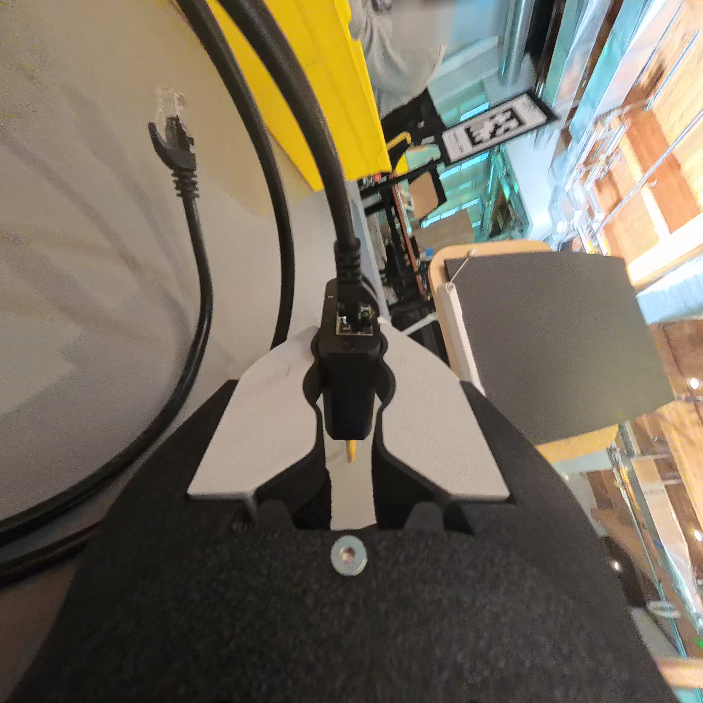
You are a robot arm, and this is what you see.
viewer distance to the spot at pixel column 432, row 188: 259.0 centimeters
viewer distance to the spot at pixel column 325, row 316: 11.1 centimeters
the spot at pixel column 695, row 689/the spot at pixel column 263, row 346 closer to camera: the spot at pixel column 263, row 346
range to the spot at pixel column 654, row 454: 426.8 centimeters
